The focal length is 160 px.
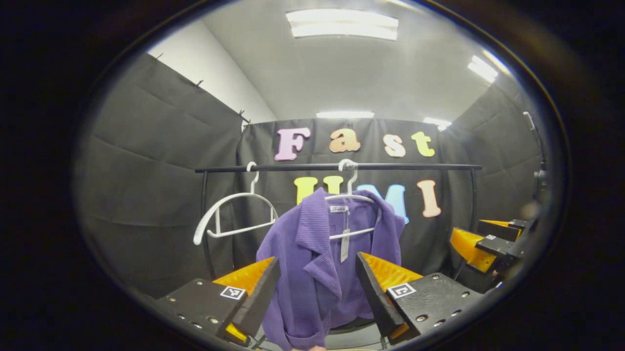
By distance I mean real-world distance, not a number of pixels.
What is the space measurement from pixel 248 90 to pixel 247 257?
2461 millimetres

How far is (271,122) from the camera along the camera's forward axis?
1.405 m

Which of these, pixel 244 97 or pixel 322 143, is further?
pixel 244 97

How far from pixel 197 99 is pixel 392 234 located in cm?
149.7

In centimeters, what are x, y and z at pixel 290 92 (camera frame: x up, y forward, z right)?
(172.2, 238.5, -37.4)

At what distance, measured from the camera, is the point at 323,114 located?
2929mm

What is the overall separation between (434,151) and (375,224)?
974 millimetres

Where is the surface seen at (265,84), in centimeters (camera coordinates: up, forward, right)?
(180.2, 214.1, -79.2)

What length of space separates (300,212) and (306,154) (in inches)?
39.61

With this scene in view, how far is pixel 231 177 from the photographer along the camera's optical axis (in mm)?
1164

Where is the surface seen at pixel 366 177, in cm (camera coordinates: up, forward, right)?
(-0.3, 104.4, 38.3)

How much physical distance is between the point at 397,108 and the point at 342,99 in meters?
1.055

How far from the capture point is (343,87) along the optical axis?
2.167 meters

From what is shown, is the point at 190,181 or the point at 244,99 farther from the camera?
the point at 244,99

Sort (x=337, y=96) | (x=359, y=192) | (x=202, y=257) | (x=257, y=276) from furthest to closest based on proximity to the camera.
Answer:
(x=337, y=96) → (x=202, y=257) → (x=359, y=192) → (x=257, y=276)

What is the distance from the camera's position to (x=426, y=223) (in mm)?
799

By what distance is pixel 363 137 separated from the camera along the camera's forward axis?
1224mm

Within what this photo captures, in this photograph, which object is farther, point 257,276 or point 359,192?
point 359,192

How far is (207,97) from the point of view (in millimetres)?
939

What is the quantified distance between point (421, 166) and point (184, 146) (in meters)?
1.252

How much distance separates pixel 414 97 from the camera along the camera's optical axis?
1.877m

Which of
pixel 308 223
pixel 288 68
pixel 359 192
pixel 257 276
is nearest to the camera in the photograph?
pixel 257 276

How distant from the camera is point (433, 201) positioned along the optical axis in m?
0.798
